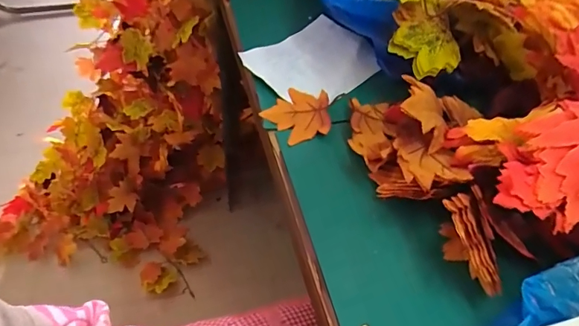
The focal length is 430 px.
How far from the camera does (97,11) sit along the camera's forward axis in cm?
110.4

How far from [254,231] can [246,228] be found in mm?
25

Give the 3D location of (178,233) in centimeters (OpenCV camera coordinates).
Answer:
(-31.8, 20.1, 121.7)

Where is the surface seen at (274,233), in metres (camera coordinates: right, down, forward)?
(-0.045, 0.220, 1.335)

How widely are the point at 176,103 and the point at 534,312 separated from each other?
875 millimetres

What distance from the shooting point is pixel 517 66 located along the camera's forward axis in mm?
517

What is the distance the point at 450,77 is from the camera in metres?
0.536

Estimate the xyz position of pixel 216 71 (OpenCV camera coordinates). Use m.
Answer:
(-0.162, -0.203, 0.941)

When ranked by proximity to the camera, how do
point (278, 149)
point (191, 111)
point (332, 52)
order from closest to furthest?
point (278, 149), point (332, 52), point (191, 111)

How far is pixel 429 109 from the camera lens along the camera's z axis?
0.431 meters

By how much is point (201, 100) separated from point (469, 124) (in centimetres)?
73.6

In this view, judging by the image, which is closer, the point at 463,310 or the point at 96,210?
the point at 463,310

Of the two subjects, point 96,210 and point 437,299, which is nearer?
point 437,299

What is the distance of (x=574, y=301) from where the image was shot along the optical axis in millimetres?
315

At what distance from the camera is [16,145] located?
4.866 ft

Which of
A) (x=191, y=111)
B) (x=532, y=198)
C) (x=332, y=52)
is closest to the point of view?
(x=532, y=198)

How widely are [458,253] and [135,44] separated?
89.0cm

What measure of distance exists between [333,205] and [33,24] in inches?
88.63

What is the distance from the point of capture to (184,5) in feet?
3.087

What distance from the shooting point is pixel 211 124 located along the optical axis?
1.101 m

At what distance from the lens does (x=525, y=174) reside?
360 mm

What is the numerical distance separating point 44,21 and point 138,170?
58.88 inches
